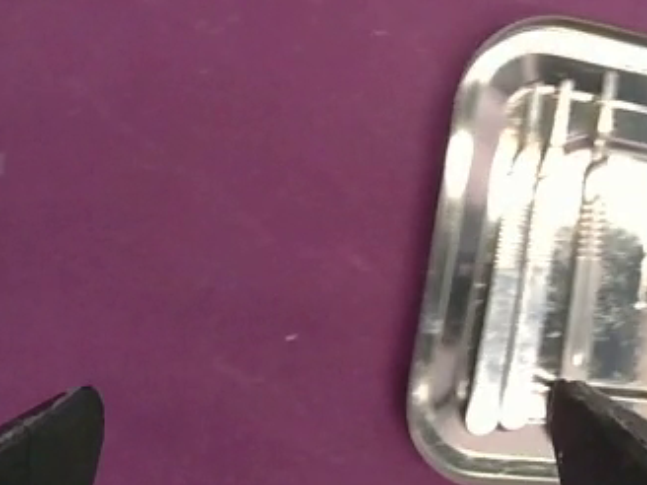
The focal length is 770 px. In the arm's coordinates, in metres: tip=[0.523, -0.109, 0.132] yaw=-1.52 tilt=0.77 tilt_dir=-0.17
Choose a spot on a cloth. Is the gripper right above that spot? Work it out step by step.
Cloth: pixel (174, 22)
Where the gripper would land: (267, 310)
Error right in the image: about -0.029 m
Error up in the image: about 0.091 m
Image right, in the arm's axes = (cos(yaw), sin(yaw)) = (cos(-1.52), sin(-1.52)) = (0.051, -0.999)
Image up, in the arm's axes = (-sin(yaw), cos(yaw)) = (0.999, 0.051)
Move = error right * image right + error up * image up = -0.029 * (0.051, -0.999) + 0.091 * (0.999, 0.051) = (0.089, 0.034) m
Goal = tip + move = (0.523, -0.109) + (0.089, 0.034) = (0.612, -0.075) m
Length of the move = sqrt(0.089^2 + 0.034^2) = 0.095 m
Lined up (within 0.02 m)? 0.095 >= 0.02, so no
